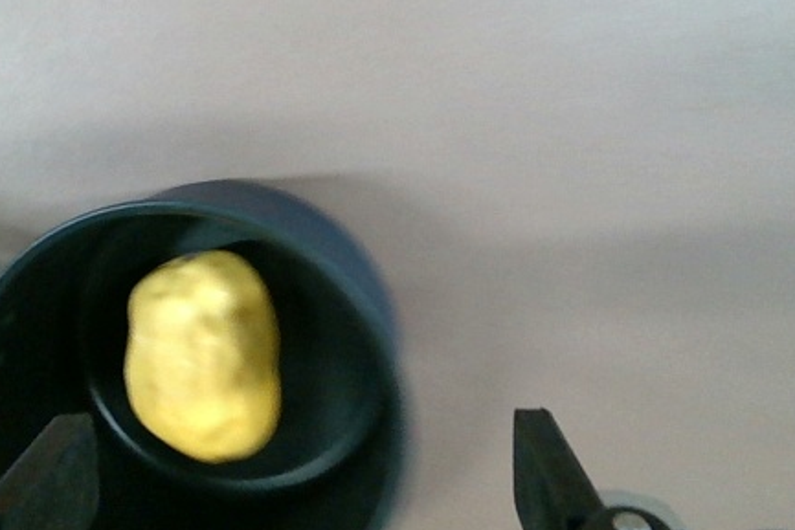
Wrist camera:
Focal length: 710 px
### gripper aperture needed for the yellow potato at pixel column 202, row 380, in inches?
roughly 2.5 in

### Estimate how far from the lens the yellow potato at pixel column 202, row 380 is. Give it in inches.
roughly 11.2 in

